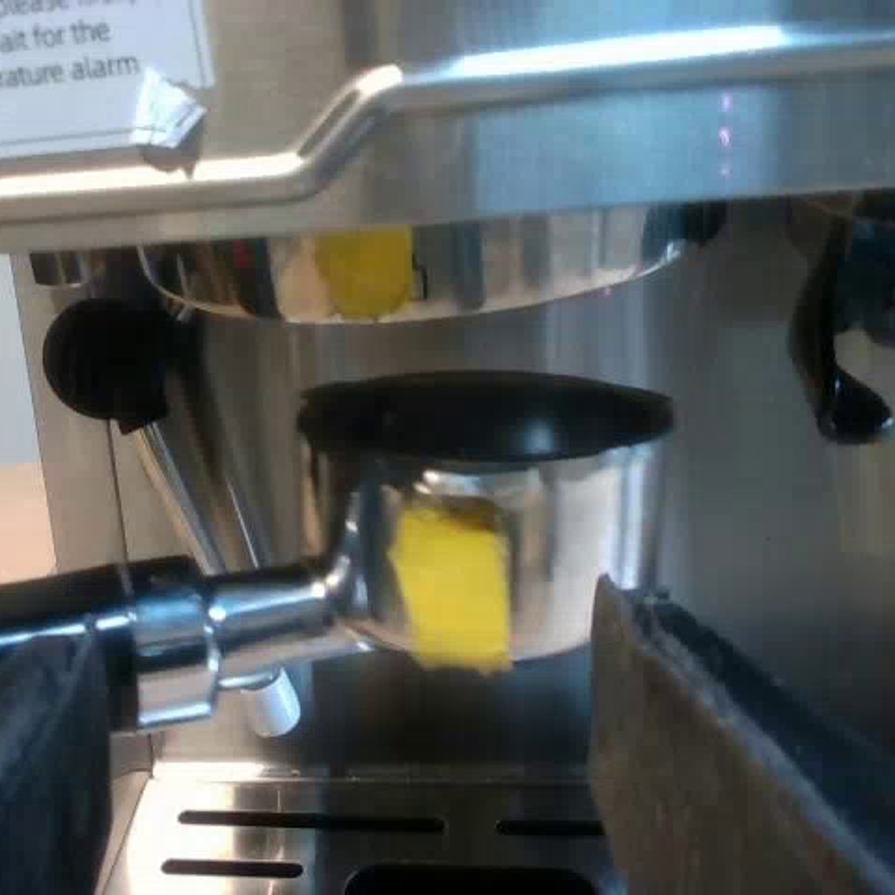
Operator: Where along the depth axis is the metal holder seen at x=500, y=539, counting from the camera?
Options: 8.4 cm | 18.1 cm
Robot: 18.1 cm
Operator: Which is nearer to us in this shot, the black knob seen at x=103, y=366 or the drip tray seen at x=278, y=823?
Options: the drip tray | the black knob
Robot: the black knob
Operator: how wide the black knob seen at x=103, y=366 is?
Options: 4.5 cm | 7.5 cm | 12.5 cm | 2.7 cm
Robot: 2.7 cm
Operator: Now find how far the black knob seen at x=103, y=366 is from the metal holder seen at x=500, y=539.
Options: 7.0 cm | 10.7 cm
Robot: 10.7 cm
